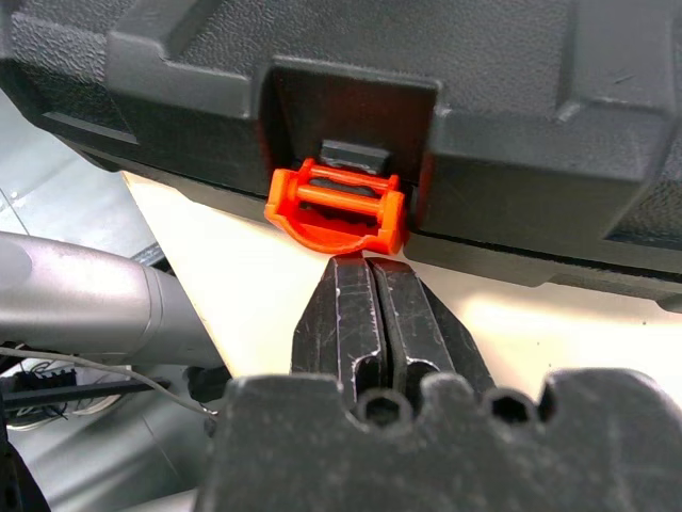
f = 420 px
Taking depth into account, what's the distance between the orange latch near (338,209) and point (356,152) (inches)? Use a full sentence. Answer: The vector from the orange latch near (338,209) to point (356,152) has a length of 0.5 in.
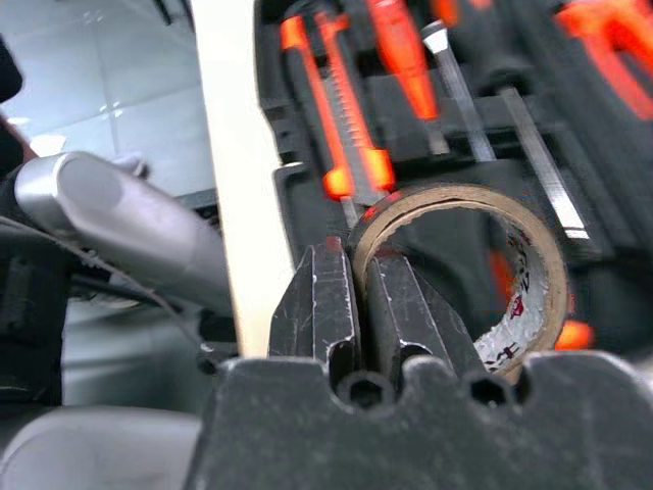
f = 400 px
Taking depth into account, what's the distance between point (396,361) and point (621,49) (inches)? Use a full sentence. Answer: The vector from point (396,361) to point (621,49) has a length of 9.1 in.
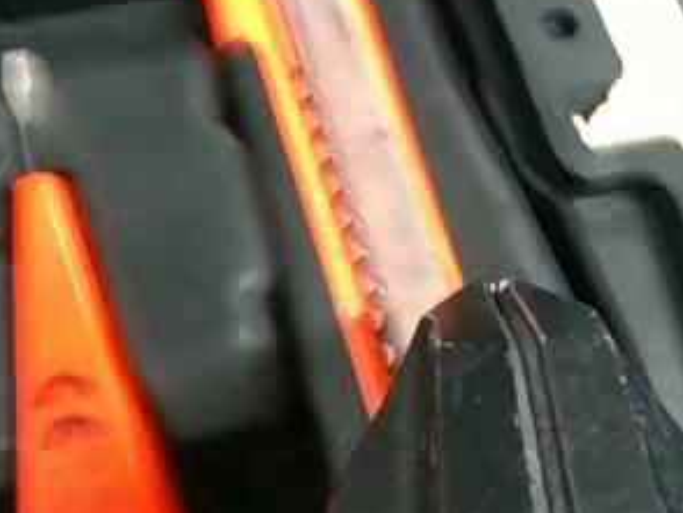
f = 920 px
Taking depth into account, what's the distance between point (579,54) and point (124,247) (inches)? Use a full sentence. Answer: The vector from point (579,54) to point (124,247) has a length of 2.5 in.
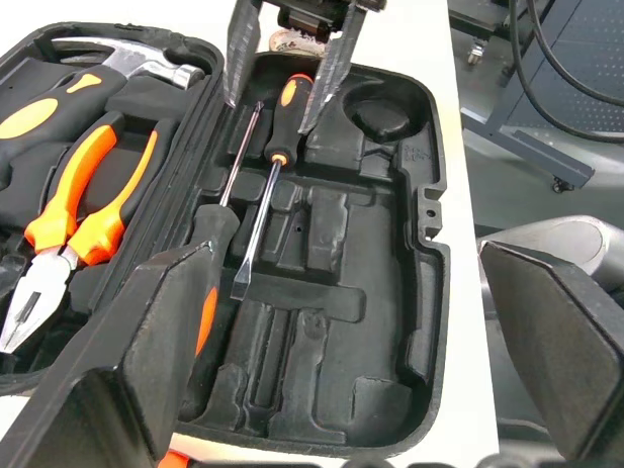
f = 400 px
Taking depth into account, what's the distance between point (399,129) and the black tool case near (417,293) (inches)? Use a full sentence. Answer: The vector from point (399,129) to the black tool case near (417,293) has a length of 4.8 in.
